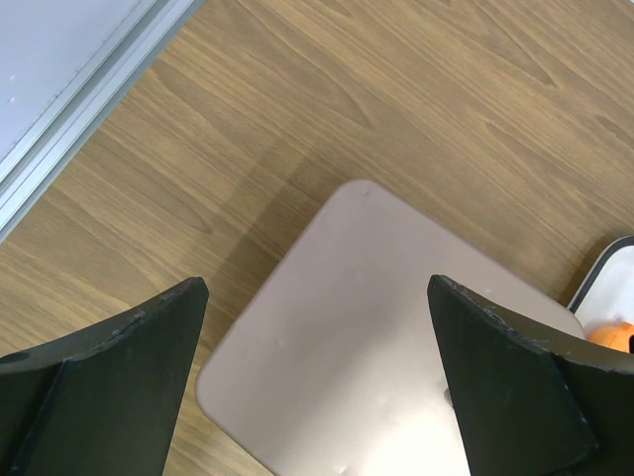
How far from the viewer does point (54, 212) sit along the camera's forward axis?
0.932ft

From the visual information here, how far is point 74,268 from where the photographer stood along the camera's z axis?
285mm

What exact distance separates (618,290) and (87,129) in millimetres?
475

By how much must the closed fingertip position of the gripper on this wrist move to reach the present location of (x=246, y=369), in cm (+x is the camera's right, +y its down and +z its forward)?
(-4.2, 5.8, 7.9)

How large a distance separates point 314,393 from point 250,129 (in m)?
0.203

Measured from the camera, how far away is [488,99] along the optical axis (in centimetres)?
34.1

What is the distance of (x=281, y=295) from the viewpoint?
235 mm

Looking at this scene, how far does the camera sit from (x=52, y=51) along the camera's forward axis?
11.18 inches

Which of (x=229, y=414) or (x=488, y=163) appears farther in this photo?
(x=488, y=163)

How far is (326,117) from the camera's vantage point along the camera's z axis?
1.043 ft

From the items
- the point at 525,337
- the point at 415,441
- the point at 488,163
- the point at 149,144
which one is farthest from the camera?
the point at 488,163

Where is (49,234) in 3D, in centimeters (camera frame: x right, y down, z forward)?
(-20.0, -0.5, 28.3)

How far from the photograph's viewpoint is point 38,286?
28.1 cm

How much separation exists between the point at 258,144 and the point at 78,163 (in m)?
0.134

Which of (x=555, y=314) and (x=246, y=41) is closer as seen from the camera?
(x=555, y=314)

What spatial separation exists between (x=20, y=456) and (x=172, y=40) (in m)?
0.313

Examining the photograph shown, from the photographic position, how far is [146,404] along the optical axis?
10.1 centimetres

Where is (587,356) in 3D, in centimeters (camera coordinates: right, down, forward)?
(5.1, 2.2, 7.3)

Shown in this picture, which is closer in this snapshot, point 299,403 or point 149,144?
point 299,403

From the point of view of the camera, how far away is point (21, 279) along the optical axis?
27.9 cm

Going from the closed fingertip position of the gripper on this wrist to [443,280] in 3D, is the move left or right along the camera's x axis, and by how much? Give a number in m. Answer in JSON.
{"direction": "right", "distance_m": 0.046}

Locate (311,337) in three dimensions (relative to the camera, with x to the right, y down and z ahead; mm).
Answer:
(-5, 58, 233)

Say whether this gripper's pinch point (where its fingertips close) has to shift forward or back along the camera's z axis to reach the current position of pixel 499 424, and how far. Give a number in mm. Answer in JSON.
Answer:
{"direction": "back", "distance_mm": 57}

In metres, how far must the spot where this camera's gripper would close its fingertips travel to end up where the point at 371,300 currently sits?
0.096

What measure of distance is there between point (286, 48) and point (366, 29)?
0.071 m

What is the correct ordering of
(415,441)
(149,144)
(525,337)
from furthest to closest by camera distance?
(149,144) → (415,441) → (525,337)

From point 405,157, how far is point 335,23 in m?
0.126
